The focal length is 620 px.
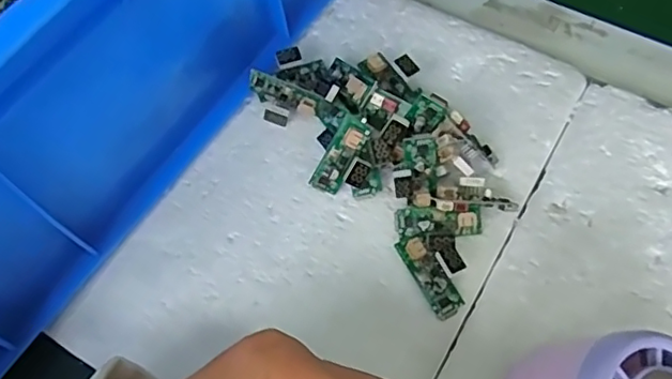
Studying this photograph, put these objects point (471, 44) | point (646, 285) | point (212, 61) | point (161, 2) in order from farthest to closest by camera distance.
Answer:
point (471, 44) > point (212, 61) > point (646, 285) > point (161, 2)

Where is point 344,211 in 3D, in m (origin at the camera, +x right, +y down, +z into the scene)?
(0.004, 0.011, 0.299)

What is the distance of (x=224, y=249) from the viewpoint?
292 millimetres

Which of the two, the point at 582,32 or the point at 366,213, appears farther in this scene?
the point at 582,32

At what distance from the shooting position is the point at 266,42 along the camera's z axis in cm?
33.3

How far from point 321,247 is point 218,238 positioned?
0.162 feet

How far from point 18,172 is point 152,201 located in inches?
3.11

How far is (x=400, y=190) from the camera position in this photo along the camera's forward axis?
27.8cm

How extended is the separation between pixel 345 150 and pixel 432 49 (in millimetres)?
88

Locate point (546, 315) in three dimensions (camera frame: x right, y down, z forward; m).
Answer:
(0.093, 0.056, 0.275)

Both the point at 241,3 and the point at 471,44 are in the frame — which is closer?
the point at 241,3

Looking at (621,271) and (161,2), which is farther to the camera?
(621,271)

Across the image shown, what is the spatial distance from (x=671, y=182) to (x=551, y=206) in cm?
5.9

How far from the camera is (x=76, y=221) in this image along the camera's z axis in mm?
272

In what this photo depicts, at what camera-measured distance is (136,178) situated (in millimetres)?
297

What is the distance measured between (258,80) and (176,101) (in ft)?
0.141

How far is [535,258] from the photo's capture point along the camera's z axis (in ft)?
0.929

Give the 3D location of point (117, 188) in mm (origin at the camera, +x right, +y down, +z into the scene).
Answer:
(-102, 0, 288)

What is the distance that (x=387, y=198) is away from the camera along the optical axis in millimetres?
301

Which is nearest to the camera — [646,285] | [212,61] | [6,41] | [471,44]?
[6,41]

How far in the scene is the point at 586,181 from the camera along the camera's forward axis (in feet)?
0.979

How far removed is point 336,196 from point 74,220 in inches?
4.67

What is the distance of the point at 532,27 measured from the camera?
0.356 m
